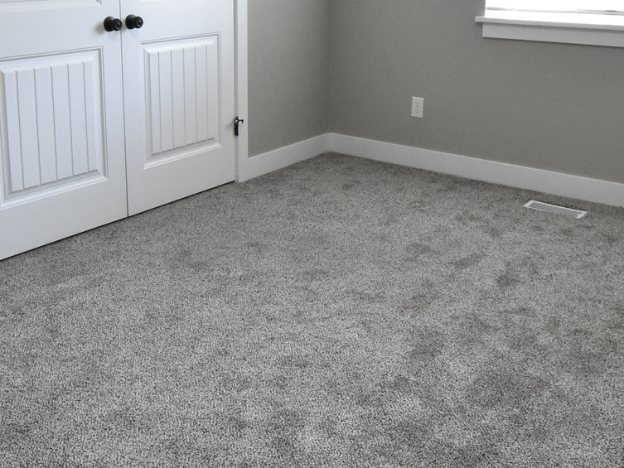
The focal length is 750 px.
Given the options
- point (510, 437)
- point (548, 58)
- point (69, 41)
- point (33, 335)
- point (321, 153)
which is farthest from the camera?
point (321, 153)

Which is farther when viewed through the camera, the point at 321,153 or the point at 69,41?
the point at 321,153

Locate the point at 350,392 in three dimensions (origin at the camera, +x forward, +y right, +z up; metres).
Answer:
(2.35, 0.11, -0.45)

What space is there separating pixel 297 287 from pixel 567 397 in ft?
3.51

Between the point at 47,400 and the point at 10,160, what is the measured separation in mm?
1225

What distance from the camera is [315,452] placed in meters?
2.08

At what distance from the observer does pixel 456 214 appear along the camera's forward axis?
3.82 metres

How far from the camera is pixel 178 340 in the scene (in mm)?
2604

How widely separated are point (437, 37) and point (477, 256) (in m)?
1.57

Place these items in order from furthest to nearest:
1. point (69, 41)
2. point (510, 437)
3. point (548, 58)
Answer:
point (548, 58)
point (69, 41)
point (510, 437)

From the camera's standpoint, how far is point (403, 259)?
3.29 metres

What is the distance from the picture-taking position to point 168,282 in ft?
9.91

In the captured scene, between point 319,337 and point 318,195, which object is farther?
point 318,195

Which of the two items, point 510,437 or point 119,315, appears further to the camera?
point 119,315

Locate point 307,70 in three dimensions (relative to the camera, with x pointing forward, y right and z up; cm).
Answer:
(461, -3, 104)

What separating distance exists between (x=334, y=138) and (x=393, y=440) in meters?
3.00

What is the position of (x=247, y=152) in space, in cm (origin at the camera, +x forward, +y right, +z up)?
(430, -38, 49)

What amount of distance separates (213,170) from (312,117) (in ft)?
3.13

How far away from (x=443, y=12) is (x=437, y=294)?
197 cm

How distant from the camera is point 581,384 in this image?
95.4 inches

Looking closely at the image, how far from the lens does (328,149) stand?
4939 mm

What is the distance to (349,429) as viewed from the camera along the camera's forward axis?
7.16 feet

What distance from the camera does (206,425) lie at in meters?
2.18
